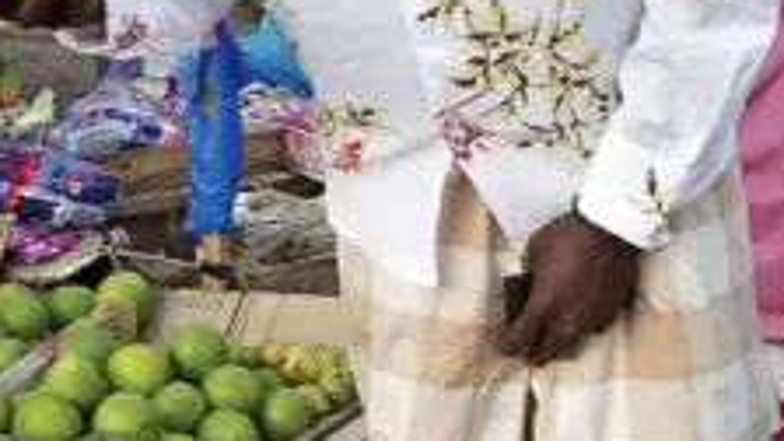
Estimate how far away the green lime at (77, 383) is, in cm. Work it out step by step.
Edge pixels: (49, 366), (102, 396)
Actual span ≈ 9.2 cm
Span in pixels = sqrt((102 - 49)^2 + (396 - 366)^2) = 61 px
Focal length ≈ 1910 px
Depth = focal length * actual span / span in pixels = 1910 * 9.2 / 61 = 288.1 cm
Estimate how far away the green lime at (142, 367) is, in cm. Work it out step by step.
Edge pixels: (106, 370), (171, 370)
Actual span ≈ 10.0 cm
Span in pixels = 171 - 106 = 65 px
Depth = focal length * actual span / span in pixels = 1910 * 10.0 / 65 = 293.8 cm
